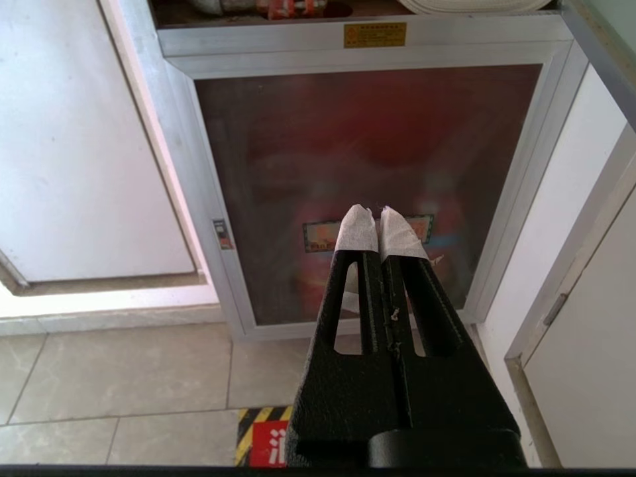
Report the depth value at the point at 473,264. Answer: Somewhere near 102 centimeters.
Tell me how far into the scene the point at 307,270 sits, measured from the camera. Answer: Approximately 101 centimeters.
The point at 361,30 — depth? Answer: Somewhere near 62 centimeters.
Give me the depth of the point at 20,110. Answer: Looks like 93 centimeters.
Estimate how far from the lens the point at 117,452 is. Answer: It's about 115 centimeters away.
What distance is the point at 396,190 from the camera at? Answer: Estimated at 85 centimeters.
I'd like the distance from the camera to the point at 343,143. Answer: I'd estimate 76 centimeters.
